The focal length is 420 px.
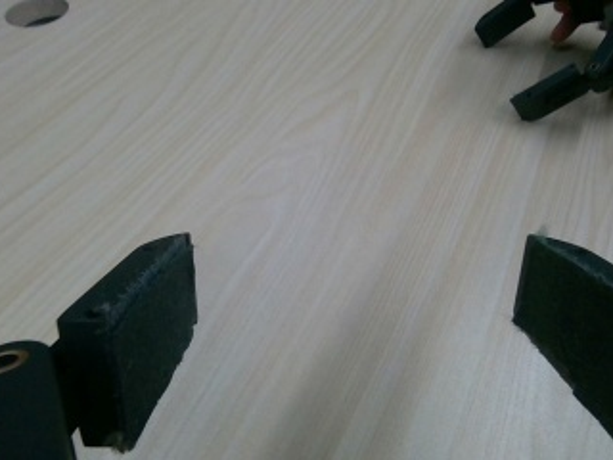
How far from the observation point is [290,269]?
0.216 metres

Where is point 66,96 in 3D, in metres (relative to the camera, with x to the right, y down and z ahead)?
(-0.167, -0.093, 0.293)

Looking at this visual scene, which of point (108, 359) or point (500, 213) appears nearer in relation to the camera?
point (108, 359)

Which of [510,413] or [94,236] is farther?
[94,236]

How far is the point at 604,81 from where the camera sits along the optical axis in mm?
239

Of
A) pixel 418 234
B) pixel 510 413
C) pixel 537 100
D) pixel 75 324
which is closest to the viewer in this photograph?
pixel 75 324

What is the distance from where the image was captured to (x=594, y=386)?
72mm

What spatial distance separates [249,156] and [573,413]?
0.214 metres

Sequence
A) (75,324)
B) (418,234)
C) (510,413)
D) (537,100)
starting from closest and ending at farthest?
(75,324)
(510,413)
(418,234)
(537,100)

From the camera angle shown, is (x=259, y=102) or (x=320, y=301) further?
(x=259, y=102)

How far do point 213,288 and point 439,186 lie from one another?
142 mm

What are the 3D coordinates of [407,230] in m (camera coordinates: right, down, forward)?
(0.056, 0.001, 0.229)

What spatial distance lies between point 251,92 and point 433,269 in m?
0.176

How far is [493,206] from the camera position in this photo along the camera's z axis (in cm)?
23.9

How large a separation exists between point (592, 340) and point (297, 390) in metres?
0.133

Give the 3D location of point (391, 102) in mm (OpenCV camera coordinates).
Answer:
(60, -89, 288)

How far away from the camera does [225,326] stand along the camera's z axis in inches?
7.84

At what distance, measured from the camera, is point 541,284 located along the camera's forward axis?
85mm

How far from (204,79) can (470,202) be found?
203 millimetres

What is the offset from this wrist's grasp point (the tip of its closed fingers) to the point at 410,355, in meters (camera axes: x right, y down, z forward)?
(0.035, 0.051, 0.078)

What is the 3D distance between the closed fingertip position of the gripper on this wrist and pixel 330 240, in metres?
0.113

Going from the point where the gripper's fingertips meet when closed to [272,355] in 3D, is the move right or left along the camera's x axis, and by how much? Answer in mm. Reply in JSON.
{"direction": "left", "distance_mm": 29}

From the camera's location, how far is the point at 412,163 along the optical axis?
0.842ft

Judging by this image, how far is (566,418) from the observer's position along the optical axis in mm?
175

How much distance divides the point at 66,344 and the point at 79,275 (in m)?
0.171

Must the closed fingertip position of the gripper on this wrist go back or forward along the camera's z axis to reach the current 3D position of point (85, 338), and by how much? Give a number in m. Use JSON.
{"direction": "back", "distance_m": 0.050}

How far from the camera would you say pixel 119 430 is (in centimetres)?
6.7
